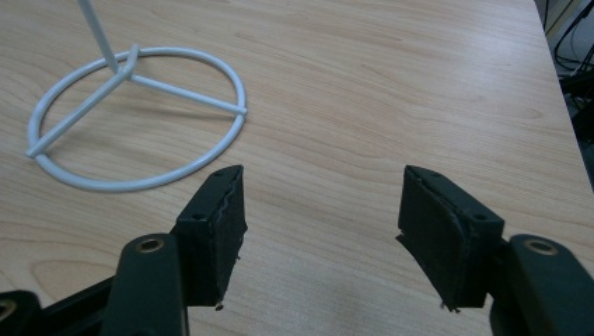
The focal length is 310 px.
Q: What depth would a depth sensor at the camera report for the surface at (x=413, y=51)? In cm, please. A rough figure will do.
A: 27 cm.
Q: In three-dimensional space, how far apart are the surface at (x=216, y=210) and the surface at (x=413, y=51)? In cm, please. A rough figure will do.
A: 26 cm.
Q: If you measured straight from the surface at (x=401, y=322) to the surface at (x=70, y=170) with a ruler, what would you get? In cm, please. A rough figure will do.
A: 19 cm.
